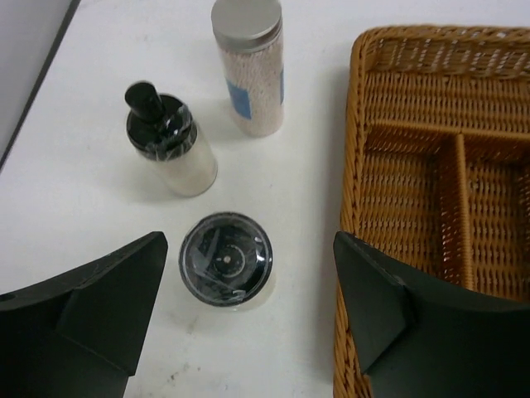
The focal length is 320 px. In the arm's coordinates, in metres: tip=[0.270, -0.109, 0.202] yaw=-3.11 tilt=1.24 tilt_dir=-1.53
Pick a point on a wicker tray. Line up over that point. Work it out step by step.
Wicker tray: at (436, 188)
Spot straight below the gripper: (254, 263)
Gap right in the image ≈ 0.188 m
Gap up in the image ≈ 0.096 m
Image right, in the arm's axes = (cos(yaw), sin(yaw)) = (cos(-3.11), sin(-3.11)) = (-1.000, -0.032)
Image up, in the arm's axes = (-sin(yaw), cos(yaw)) = (0.032, -1.000)
Move = gap right * image right + gap up * image up = 0.188 * (-1.000, -0.032) + 0.096 * (0.032, -1.000) = (-0.185, -0.102) m
Goal = tip + move = (0.270, -0.109) + (-0.185, -0.102) = (0.085, -0.211) m
Length of the move = sqrt((-0.185)^2 + (-0.102)^2) = 0.211 m
Lined up before moving (within 0.02 m)? 0.211 >= 0.02, so no
